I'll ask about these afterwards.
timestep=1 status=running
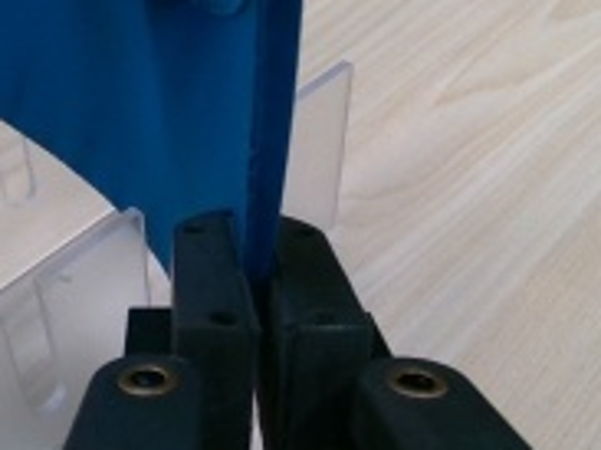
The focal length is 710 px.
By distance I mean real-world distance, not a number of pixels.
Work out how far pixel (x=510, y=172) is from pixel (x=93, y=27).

0.179 meters

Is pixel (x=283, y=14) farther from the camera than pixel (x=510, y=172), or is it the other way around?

pixel (x=510, y=172)

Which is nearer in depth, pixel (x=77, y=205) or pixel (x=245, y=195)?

pixel (x=245, y=195)

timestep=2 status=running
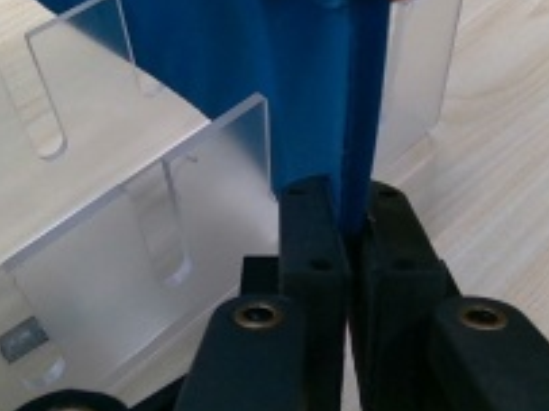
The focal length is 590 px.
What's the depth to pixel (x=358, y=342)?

0.089 meters

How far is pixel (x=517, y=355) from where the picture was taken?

0.067 meters

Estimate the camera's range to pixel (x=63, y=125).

0.198 meters

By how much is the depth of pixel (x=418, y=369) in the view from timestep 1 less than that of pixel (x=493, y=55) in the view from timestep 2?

0.159 meters

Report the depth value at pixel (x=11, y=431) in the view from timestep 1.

0.156 meters

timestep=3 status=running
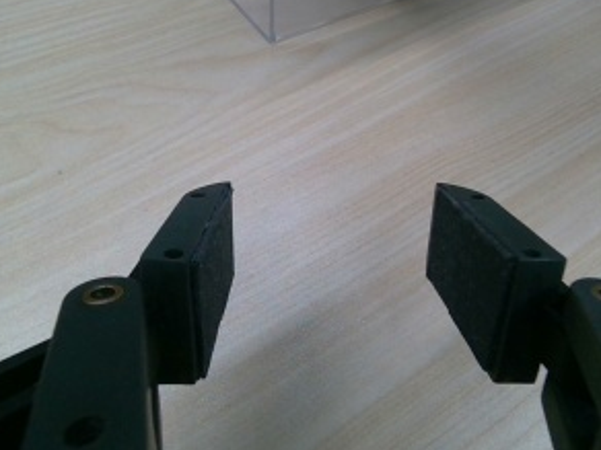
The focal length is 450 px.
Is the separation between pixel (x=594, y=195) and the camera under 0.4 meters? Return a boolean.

true

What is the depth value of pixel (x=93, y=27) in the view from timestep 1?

0.136 meters

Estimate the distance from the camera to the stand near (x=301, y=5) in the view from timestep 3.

0.187 meters

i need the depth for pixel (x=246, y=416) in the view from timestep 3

0.117 meters

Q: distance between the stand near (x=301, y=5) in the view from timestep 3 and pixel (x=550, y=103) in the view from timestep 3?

0.114 meters

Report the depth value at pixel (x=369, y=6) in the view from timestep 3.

0.212 meters

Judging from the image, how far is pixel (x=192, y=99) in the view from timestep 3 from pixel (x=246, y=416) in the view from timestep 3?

0.120 meters

